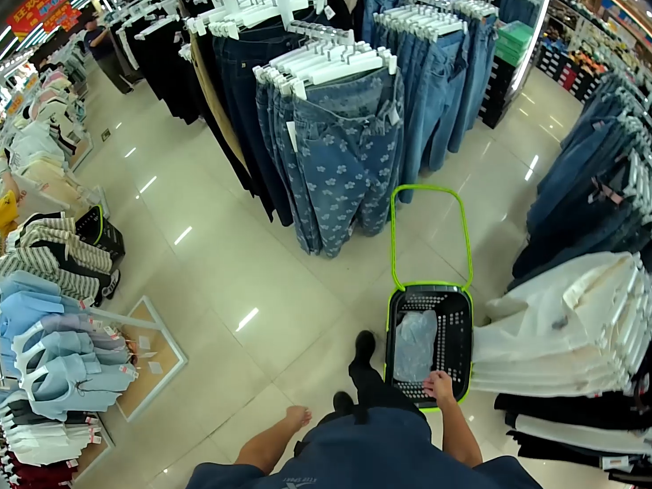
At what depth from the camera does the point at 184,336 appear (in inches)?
62.03

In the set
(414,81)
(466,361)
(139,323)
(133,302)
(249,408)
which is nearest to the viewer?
(414,81)

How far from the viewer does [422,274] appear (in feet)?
4.983

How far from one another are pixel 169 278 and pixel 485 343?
2024mm

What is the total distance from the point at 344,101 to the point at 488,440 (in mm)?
1956

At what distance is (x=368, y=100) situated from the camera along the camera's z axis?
2.288 ft

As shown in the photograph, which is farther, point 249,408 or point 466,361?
point 249,408

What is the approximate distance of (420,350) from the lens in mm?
1335

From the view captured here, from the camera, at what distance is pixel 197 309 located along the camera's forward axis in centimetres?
168.2

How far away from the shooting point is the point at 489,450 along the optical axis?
114.5 centimetres

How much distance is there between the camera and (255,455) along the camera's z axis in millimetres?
371

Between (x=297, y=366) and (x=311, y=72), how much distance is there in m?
1.394

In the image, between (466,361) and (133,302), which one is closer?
(466,361)

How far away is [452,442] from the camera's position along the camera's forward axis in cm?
40.9

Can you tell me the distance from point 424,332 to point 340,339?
47.5cm

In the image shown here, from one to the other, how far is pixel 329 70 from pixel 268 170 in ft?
1.710

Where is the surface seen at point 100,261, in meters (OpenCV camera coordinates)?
(-1.274, 0.076, 1.150)

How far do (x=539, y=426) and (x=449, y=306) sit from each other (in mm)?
762

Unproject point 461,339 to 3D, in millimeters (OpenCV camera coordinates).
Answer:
(617, 419, 1071)

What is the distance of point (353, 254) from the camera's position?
165.7 centimetres

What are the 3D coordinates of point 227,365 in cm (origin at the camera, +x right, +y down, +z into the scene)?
(-59.0, 72.5, 144.3)

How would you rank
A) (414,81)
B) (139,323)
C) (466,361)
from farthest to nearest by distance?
(139,323) > (466,361) > (414,81)
